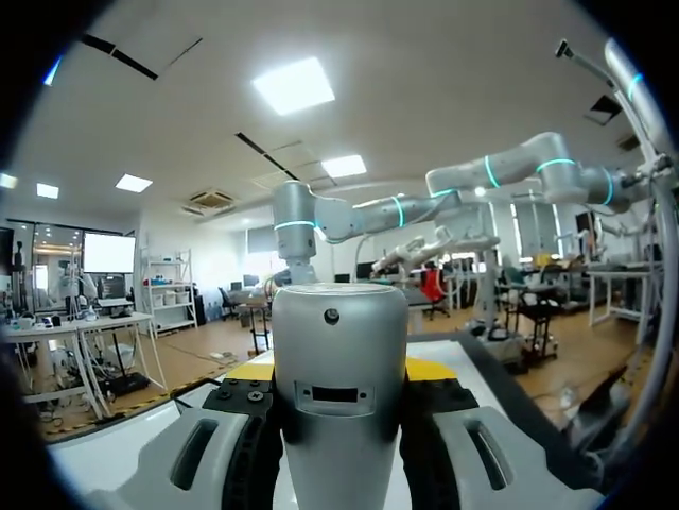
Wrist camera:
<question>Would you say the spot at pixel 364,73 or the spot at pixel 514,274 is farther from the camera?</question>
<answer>the spot at pixel 514,274</answer>
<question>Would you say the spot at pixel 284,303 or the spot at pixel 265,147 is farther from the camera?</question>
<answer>the spot at pixel 265,147</answer>
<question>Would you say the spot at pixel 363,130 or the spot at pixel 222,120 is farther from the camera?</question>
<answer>the spot at pixel 363,130</answer>
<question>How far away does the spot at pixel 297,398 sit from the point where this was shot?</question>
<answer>0.2 ft</answer>
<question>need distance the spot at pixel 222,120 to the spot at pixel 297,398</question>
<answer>8.6 ft</answer>
